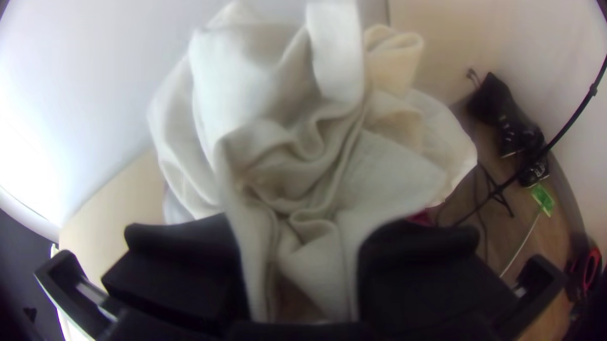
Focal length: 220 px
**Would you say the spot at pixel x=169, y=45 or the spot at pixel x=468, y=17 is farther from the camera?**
spot at pixel x=468, y=17

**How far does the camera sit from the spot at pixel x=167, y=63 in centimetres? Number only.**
37

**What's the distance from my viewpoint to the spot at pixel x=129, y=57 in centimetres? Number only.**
32

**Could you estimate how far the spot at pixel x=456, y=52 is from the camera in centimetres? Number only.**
70

